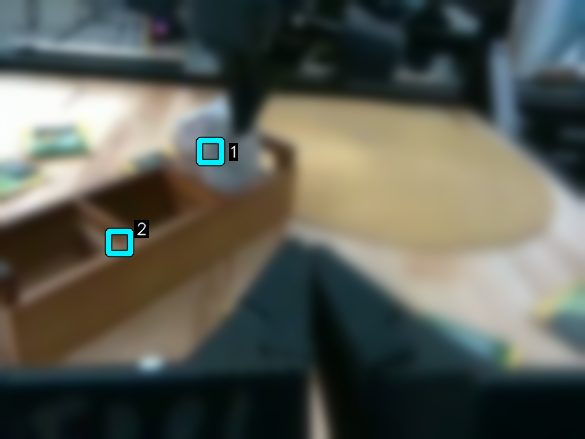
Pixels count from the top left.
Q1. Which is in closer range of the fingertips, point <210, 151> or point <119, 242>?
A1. point <119, 242>

